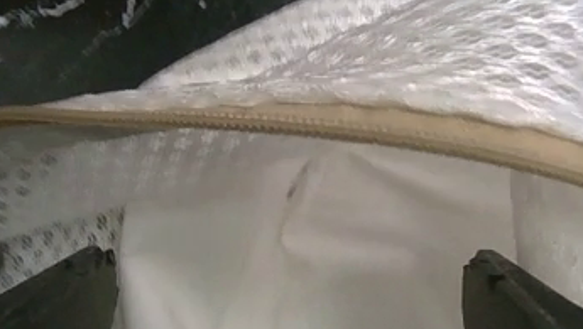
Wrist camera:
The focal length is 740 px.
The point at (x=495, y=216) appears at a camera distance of 18cm.
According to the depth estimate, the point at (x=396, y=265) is 19cm from the camera.
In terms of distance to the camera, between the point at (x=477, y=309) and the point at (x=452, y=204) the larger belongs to the point at (x=452, y=204).
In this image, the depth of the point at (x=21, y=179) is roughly 15cm.
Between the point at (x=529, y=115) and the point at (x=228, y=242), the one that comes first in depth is the point at (x=529, y=115).
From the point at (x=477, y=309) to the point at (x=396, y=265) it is 5cm.
